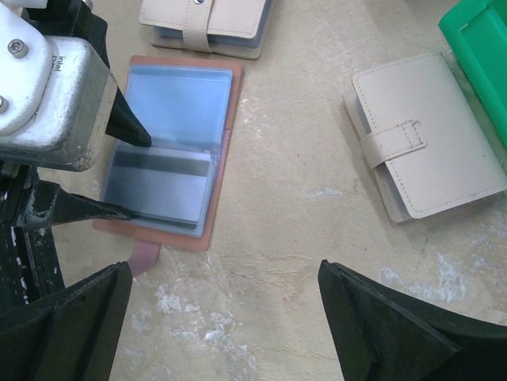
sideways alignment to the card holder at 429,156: Right by 13.1 cm
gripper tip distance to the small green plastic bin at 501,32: 22.4 cm
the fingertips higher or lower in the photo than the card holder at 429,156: Lower
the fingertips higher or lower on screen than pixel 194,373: Higher
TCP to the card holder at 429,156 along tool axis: 9.2 cm
